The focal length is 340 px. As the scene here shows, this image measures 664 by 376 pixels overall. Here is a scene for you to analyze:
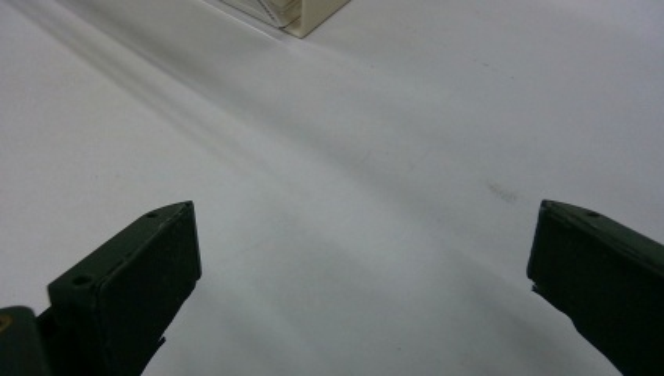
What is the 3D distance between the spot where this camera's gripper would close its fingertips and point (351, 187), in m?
0.02

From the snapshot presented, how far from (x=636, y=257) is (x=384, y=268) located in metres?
0.07

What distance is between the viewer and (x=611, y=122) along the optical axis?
14.8 centimetres

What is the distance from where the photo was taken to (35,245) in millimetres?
127

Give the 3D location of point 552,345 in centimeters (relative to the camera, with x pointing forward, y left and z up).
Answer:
(10.4, -6.8, -4.8)

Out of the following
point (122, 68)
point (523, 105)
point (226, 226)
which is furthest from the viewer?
point (122, 68)

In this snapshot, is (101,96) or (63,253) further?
(101,96)

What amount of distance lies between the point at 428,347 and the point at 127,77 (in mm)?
184

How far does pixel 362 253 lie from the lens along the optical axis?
121 mm

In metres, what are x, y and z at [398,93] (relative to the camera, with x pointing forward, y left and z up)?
(0.161, -0.032, 0.045)

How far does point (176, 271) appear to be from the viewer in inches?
3.05

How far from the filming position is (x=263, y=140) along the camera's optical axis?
149 mm

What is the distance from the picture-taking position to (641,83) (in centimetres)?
15.9

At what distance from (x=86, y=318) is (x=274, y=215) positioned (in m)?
0.08

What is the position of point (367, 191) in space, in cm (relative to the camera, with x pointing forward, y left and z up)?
(13.4, -1.4, -0.2)

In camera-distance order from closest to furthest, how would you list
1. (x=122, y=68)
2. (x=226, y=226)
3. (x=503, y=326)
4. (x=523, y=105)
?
(x=503, y=326) < (x=226, y=226) < (x=523, y=105) < (x=122, y=68)

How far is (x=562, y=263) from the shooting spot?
0.252ft

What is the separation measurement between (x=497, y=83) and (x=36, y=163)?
21.2cm

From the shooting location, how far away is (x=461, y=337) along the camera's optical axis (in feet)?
0.35

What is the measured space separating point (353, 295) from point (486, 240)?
0.170 ft

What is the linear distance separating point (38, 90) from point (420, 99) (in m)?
0.19

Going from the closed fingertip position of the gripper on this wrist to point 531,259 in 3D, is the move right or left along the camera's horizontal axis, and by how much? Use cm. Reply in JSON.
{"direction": "right", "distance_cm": 4.2}

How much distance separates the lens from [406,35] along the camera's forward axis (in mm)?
183

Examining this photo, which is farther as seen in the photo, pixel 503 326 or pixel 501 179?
pixel 501 179

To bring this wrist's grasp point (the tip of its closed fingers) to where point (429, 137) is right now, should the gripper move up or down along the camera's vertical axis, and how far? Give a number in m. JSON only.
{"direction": "up", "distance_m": 0.028}

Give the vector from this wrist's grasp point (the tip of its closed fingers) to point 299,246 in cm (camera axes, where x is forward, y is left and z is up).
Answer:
(1.1, 2.0, -1.5)

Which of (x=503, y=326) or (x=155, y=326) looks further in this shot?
(x=503, y=326)
